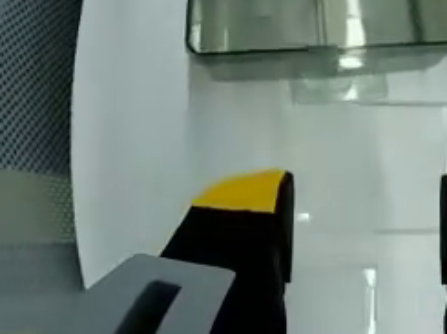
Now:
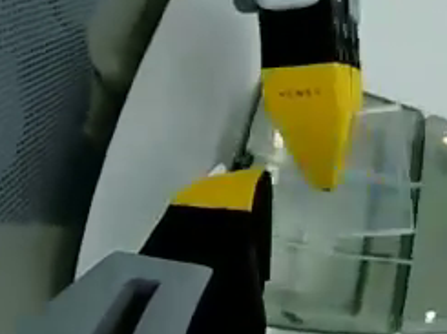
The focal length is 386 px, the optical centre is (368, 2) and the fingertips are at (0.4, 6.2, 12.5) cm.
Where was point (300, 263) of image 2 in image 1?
[333, 6]
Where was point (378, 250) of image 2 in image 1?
out of view
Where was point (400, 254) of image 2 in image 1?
out of view
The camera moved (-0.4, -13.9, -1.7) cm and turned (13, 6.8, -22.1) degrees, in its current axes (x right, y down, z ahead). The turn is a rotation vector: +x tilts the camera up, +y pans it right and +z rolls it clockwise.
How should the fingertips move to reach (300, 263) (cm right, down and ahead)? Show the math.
Match in image 1: (333, 6)
Lens distortion: too large to triangulate
Estimated depth ≈ 21.0 cm
Right of the camera ≈ -4.5 cm
Down from the camera ≈ 17.3 cm
From the fingertips = (right, down, depth) - fingertips = (-4.5, 17.3, 21.0) - (0.4, 6.2, 12.5) = (-4.9, 11.1, 8.5) cm
Between the fingers? no
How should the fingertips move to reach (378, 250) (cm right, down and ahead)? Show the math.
Match in image 1: out of view, so can't triangulate
Estimated depth ≈ 22.7 cm
Right of the camera ≈ 0.7 cm
Down from the camera ≈ 17.2 cm
From the fingertips = (right, down, depth) - fingertips = (0.7, 17.2, 22.7) - (0.4, 6.2, 12.5) = (0.3, 11.0, 10.2) cm
Between the fingers? no
